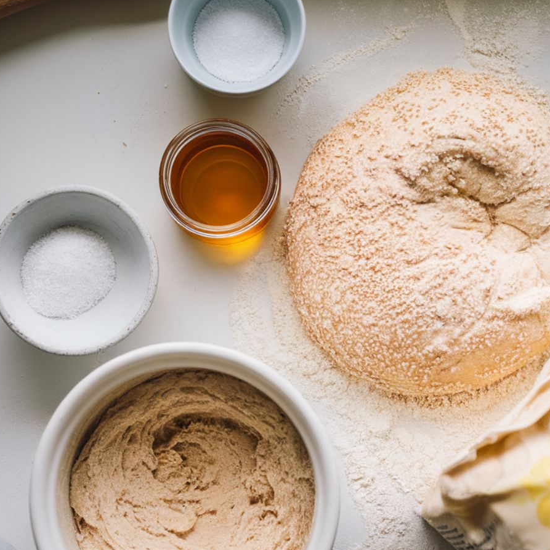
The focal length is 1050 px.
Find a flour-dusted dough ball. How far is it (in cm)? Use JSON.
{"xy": [440, 234], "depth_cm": 60.3}
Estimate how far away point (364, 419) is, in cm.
61.9
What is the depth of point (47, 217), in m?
0.61
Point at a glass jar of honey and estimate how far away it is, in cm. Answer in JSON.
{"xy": [220, 181], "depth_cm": 63.6}
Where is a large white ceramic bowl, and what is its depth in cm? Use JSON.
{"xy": [64, 526], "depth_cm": 53.8}
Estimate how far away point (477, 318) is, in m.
0.59
